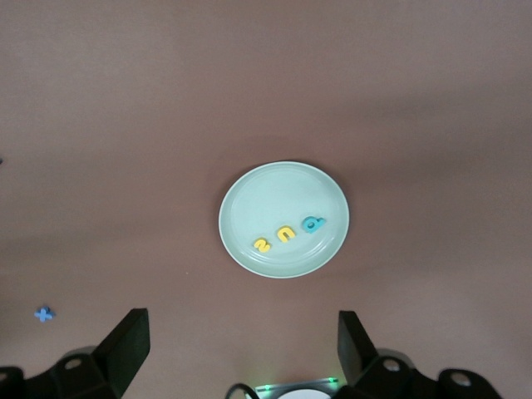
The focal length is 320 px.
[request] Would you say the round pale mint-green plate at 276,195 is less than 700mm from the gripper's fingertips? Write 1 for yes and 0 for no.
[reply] 1
